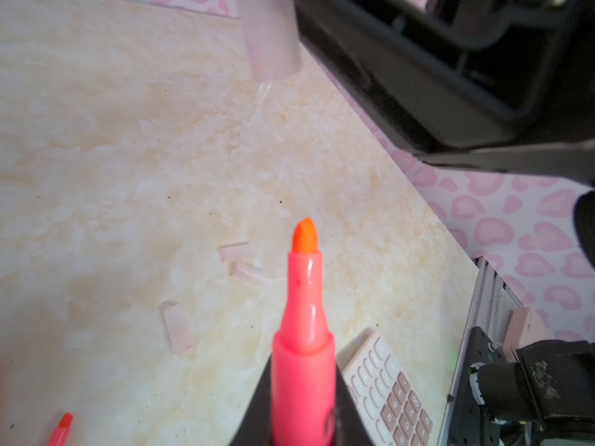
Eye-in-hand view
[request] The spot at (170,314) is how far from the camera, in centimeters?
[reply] Looks like 22.0 centimeters.
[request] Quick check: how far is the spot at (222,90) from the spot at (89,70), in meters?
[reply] Looks like 0.163 meters.
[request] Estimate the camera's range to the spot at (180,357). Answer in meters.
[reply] Estimated at 0.210 meters.
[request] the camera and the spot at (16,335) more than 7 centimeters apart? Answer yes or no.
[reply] Yes.
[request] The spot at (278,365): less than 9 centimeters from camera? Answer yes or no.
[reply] Yes.
